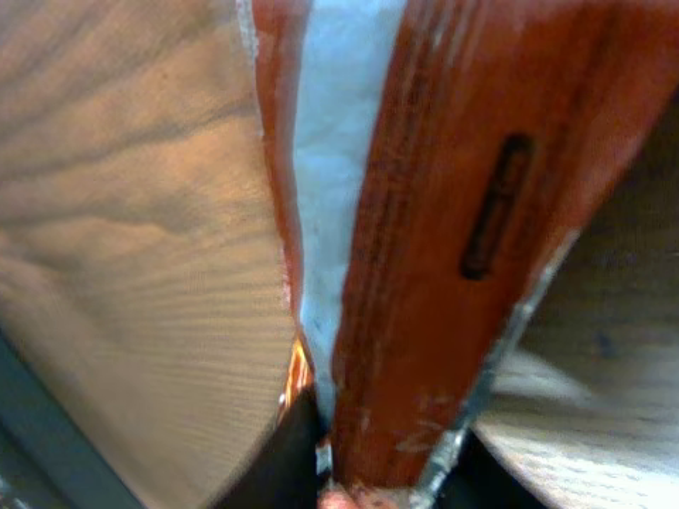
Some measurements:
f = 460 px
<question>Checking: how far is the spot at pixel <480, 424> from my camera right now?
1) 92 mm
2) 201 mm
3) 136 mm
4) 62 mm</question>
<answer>1)</answer>
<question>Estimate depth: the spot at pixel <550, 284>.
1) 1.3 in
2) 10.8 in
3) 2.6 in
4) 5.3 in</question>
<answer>3)</answer>
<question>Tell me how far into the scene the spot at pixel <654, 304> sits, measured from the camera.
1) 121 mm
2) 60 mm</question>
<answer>2)</answer>
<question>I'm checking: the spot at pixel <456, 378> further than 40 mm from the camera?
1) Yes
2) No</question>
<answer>1)</answer>
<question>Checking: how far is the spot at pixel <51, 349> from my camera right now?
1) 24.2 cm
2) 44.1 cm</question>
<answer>1)</answer>
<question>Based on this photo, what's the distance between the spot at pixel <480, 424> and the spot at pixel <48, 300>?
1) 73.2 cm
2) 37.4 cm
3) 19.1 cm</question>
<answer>3)</answer>
